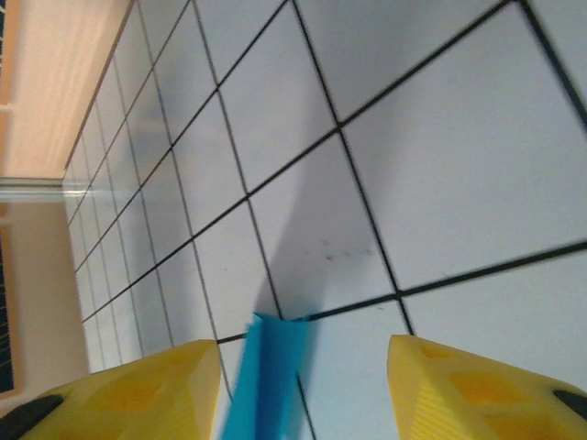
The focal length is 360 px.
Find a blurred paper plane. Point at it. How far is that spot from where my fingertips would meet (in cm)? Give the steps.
Where the fingertips would meet: pixel (301, 357), depth ≈ 9.3 cm
Blurred paper plane: pixel (266, 385), depth ≈ 26.0 cm
Ahead = object depth − fingertip depth = 26.0 − 9.3 = 16.7 cm
Right of the fingertips ≈ -2.1 cm
Down from the fingertips ≈ 8.2 cm
Distance = √(ahead² + right² + down²) = √(16.7² + (-2.1)² + 8.2²) = 18.7 cm
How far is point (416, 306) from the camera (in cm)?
18.1
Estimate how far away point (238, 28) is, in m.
0.28
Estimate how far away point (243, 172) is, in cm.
28.2
